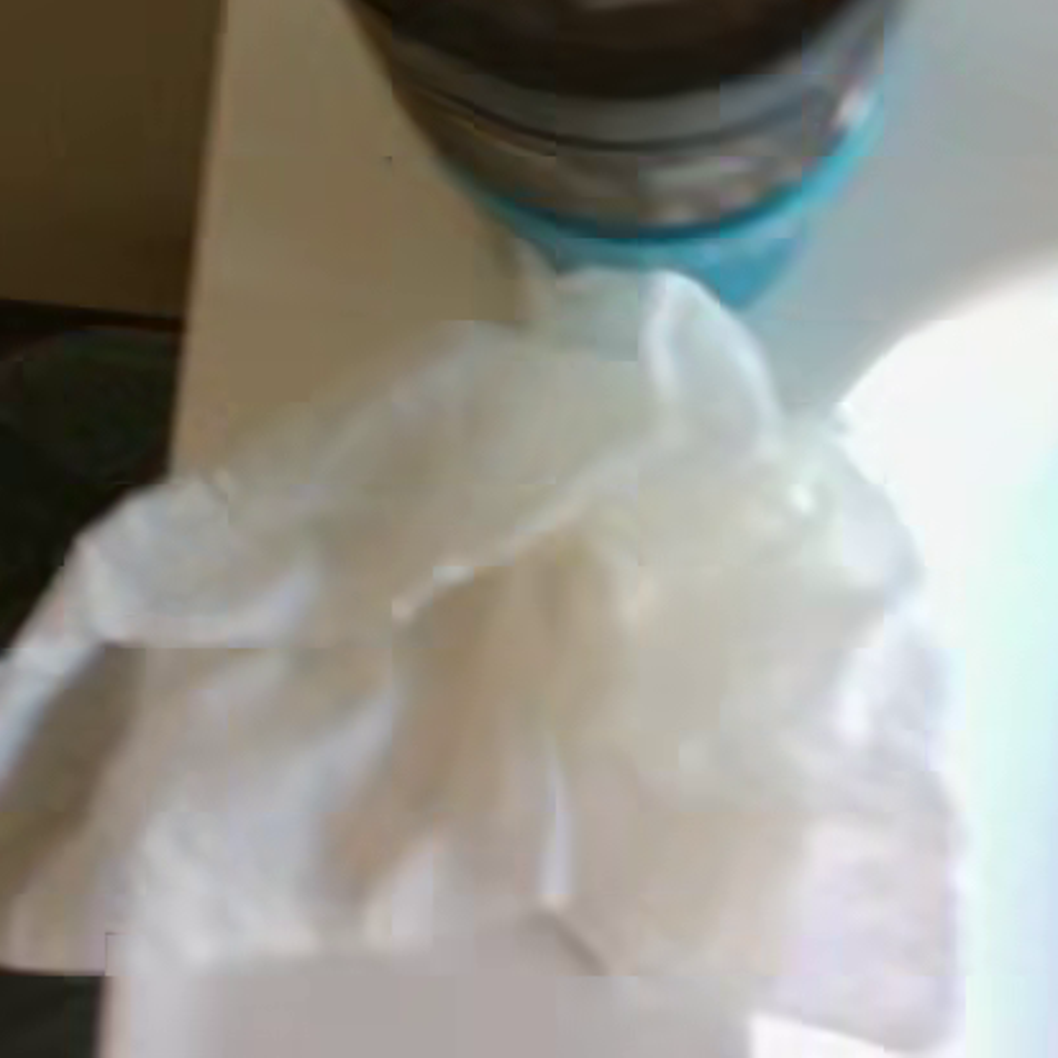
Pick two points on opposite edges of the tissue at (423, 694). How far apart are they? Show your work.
Physical span: about 10.1 cm
Opposite edges: (403, 949), (453, 334)
Apparent span = sqrt((453 - 403)^2 + (949 - 334)^2) = 617 px
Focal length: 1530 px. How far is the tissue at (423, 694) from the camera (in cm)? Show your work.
Distance = focal length * physical span / apparent span = 1530 * 10.1 / 617 = 25.0 cm
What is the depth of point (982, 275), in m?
0.279
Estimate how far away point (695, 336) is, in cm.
24.1
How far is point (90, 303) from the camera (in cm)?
100.5
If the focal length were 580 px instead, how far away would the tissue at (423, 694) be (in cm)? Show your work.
Distance = focal length * physical span / apparent span = 580 * 10.1 / 617 = 9.5 cm
